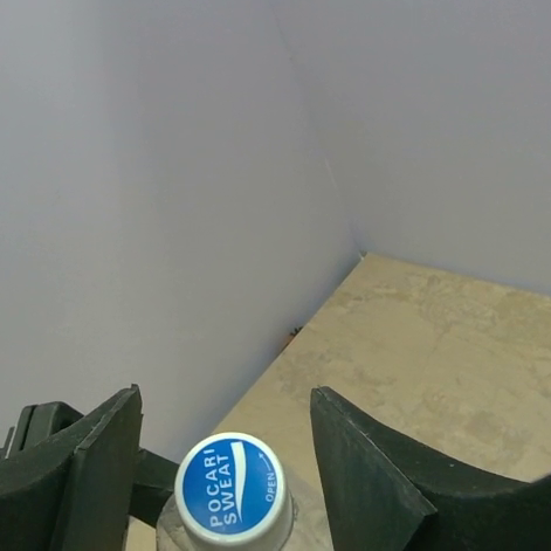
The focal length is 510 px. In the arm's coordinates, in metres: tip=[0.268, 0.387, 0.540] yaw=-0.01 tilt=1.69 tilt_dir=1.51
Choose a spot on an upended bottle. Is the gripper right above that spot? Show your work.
Upended bottle: at (243, 507)
Spot straight below the gripper: below the image
Offset right in the image ≈ -0.001 m
Offset up in the image ≈ -0.025 m (measured in the arm's xy plane; from this camera angle, the point appears above the landing spot)
Image right, in the arm's axes = (cos(yaw), sin(yaw)) = (cos(-0.01), sin(-0.01)) = (1.000, -0.010)
Image up, in the arm's axes = (-sin(yaw), cos(yaw)) = (0.010, 1.000)
Move = offset right × image right + offset up × image up = -0.001 × (1.000, -0.010) + (-0.025) × (0.010, 1.000) = (-0.001, -0.025) m
Goal = tip + move = (0.268, 0.387) + (-0.001, -0.025) = (0.267, 0.362) m
Length of the move = √((-0.001)² + (-0.025)²) = 0.025 m
Lined up (within 0.02 m)? 0.025 ≥ 0.02, so no
